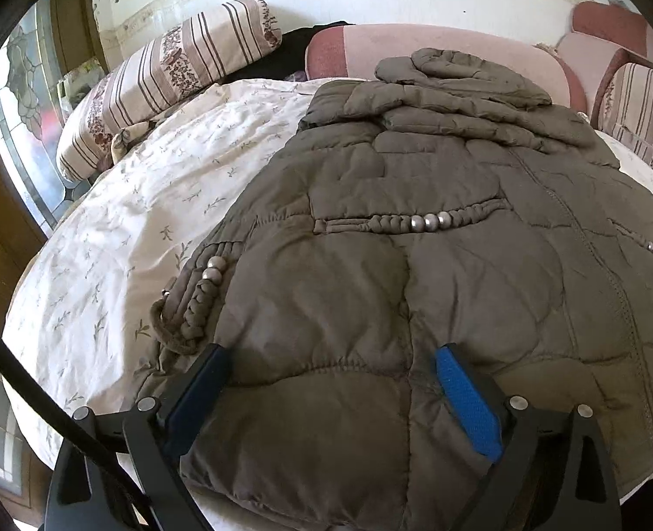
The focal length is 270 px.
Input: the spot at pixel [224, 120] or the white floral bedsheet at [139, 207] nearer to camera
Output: white floral bedsheet at [139, 207]
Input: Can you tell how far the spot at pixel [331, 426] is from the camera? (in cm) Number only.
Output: 8.3
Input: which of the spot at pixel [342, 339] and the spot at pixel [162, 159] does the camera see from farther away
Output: spot at pixel [162, 159]
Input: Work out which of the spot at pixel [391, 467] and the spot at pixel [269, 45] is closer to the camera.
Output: spot at pixel [391, 467]
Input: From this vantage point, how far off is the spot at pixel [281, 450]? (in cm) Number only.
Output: 7.7
